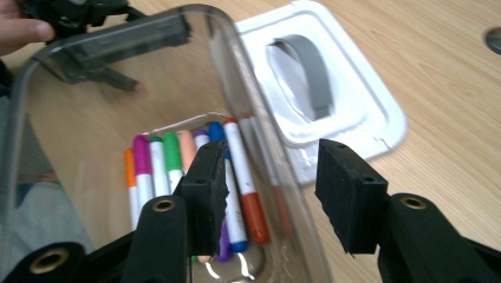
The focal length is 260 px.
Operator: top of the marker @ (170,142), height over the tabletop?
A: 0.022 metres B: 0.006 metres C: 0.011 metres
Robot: A
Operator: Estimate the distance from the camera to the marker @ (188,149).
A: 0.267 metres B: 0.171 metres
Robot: A
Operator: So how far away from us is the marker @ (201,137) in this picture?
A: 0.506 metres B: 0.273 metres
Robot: B
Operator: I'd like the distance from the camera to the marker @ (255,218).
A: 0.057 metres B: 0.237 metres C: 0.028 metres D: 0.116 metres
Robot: B
